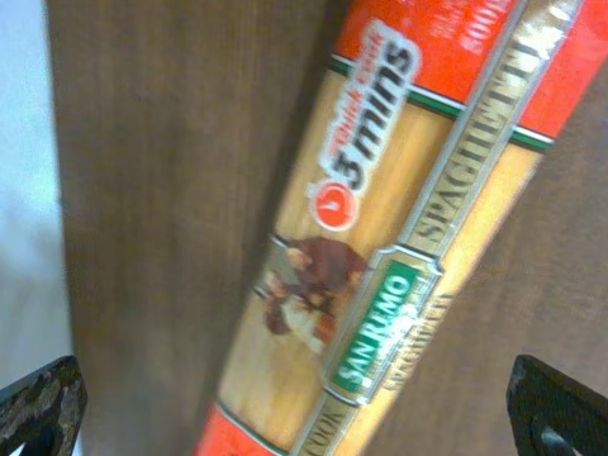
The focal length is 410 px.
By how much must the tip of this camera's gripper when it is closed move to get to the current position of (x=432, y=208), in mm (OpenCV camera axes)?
(46, -41, 49)

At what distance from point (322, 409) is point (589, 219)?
134 millimetres

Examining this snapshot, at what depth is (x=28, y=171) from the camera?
10.16 inches

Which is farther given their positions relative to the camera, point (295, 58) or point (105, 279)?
point (105, 279)

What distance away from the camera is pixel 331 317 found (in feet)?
0.56

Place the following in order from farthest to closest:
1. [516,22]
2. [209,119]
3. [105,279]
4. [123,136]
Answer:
[105,279], [123,136], [209,119], [516,22]

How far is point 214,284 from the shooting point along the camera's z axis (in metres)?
0.24

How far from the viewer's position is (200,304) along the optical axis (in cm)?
24.4

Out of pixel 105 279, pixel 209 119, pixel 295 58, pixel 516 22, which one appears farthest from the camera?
pixel 105 279

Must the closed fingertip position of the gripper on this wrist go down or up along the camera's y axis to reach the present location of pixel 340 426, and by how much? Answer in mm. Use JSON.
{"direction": "down", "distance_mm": 54}

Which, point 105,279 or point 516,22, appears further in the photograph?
point 105,279

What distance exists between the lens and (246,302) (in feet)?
0.75

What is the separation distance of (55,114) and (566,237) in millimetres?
284

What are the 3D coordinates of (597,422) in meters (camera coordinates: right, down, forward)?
(0.048, 0.032, 0.067)

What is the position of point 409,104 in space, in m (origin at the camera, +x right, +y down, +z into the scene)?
(0.036, -0.042, 0.141)

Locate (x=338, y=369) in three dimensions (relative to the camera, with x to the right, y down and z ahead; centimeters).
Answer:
(1.5, 6.0, 17.4)

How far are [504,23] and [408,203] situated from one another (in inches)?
2.47

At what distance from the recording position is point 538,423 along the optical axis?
0.08m

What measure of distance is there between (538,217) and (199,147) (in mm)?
162

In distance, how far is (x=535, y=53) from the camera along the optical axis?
4.83 inches

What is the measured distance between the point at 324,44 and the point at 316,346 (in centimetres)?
13.1

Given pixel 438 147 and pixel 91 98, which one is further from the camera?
pixel 91 98

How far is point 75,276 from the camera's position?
11.16 inches

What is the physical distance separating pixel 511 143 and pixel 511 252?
56mm

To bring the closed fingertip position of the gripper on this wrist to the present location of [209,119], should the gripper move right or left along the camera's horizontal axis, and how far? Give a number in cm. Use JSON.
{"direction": "left", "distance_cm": 4.7}

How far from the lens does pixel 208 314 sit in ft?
0.80

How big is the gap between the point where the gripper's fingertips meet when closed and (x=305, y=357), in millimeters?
91
